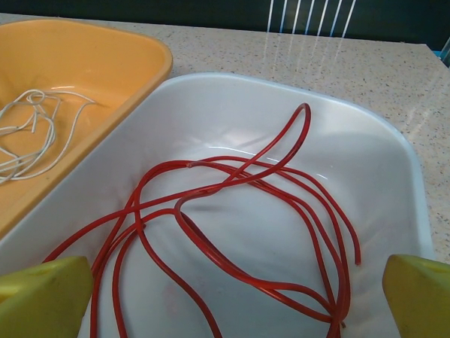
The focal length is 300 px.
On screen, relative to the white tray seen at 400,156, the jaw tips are lower.
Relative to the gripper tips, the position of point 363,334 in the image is lower.
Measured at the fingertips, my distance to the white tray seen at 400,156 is 12.0 centimeters.
